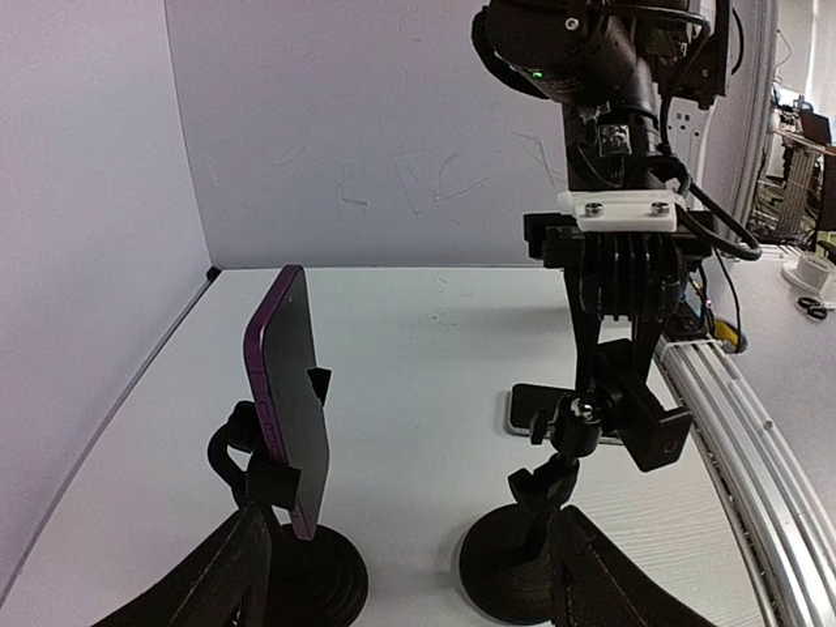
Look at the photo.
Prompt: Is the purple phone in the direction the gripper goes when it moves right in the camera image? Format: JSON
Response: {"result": "no"}

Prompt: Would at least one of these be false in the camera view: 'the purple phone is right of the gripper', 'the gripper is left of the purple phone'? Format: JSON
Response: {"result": "yes"}

